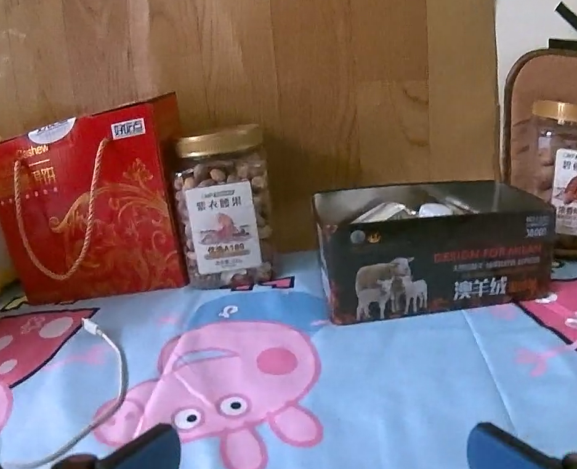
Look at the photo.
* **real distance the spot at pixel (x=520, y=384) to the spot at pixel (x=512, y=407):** 0.023 meters
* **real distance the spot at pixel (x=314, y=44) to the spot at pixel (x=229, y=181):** 0.203 meters
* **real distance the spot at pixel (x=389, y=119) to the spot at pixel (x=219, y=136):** 0.218 meters
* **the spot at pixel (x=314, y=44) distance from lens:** 0.498 meters
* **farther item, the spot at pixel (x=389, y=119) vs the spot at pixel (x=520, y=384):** The spot at pixel (x=389, y=119)
